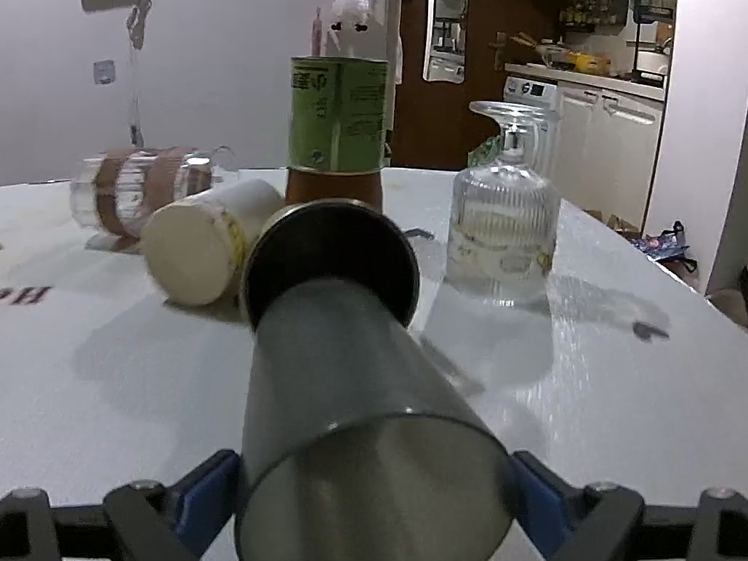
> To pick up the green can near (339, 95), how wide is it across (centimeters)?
6 centimetres
